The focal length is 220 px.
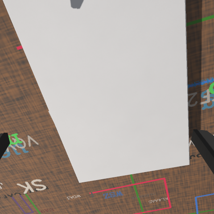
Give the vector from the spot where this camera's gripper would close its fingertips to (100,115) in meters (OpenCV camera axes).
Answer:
(-0.002, -0.008, 0.072)

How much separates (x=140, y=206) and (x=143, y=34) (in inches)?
9.44

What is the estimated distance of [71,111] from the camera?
181 millimetres

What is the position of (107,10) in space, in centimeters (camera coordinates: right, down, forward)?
(0.0, -6.3, 14.2)

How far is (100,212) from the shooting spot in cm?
30.3

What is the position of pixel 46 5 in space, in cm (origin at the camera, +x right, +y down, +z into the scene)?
(-3.9, -6.5, 13.8)

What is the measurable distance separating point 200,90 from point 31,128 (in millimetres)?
172

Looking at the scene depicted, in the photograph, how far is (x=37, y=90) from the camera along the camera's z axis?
7.95 inches

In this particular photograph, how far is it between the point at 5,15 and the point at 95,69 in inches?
3.30

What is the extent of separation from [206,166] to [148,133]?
0.12 metres

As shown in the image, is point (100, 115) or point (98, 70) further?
point (100, 115)

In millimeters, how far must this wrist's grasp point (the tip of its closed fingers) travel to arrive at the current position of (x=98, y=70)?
66

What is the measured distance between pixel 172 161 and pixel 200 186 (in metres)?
0.10

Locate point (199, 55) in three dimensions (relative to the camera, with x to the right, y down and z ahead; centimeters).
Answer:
(8.0, -4.5, 19.1)

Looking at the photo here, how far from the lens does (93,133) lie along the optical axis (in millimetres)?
194

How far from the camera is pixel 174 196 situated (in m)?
0.29

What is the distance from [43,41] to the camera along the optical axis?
15.0 centimetres

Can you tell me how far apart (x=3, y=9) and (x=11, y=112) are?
0.10 m

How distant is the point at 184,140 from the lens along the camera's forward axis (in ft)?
0.66

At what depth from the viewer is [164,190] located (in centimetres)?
28.4

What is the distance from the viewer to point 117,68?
0.16 meters
